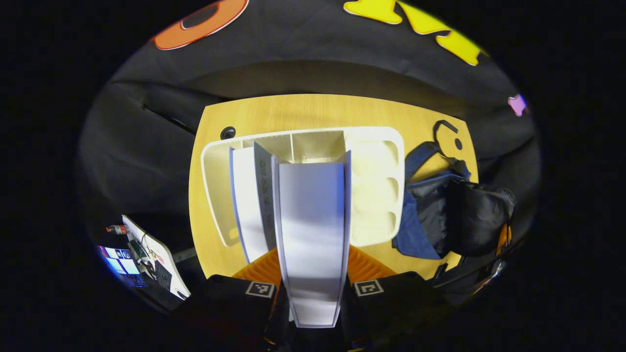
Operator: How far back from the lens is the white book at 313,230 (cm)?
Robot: Its depth is about 8.3 cm.
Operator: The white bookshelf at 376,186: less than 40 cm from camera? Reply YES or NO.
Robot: YES
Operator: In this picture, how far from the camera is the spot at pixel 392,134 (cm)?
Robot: Depth: 22.0 cm.
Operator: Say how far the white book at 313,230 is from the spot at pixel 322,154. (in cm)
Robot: 29.2 cm or so.
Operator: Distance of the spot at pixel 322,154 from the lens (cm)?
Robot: Somewhere near 35.8 cm.
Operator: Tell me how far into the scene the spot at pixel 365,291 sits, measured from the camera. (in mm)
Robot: That's 56 mm.
